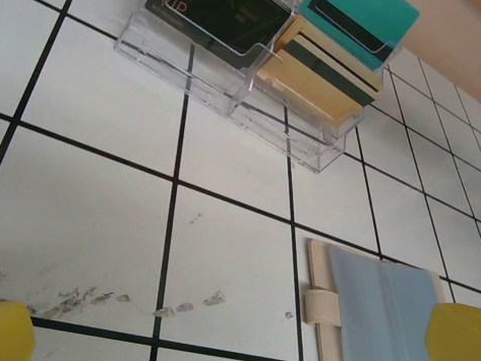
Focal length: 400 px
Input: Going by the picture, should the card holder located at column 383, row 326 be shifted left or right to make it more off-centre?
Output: Right.
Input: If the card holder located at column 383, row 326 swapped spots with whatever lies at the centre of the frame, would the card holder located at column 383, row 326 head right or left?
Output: Left.
